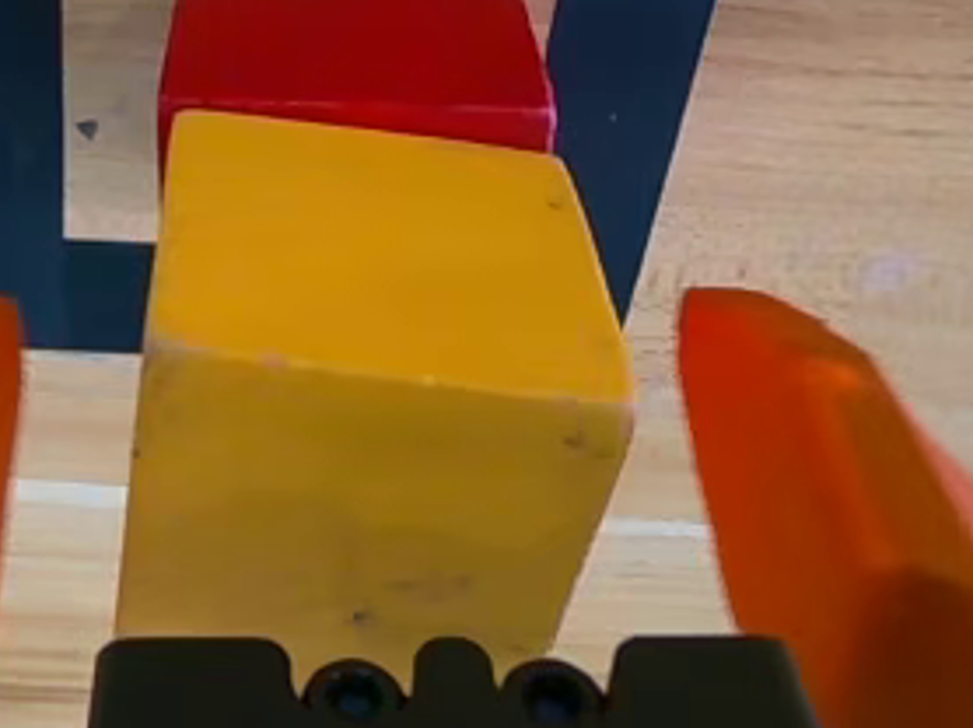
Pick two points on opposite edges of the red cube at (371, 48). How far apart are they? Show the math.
True span ≈ 4.0 cm
Endpoints: (165, 50), (536, 47)
Span in the image = √((536 - 165)² + (50 - 47)²) = 371 px
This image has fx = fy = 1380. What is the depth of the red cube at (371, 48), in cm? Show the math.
Distance from the camera = focal length · true span / span in the image = 1380 · 4.0 / 371 = 14.9 cm
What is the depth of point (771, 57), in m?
0.176
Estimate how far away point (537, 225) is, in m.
0.126
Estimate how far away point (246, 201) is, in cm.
12.3
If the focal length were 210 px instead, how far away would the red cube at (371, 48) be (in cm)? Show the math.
Distance from the camera = focal length · true span / span in the image = 210 · 4.0 / 371 = 2.3 cm
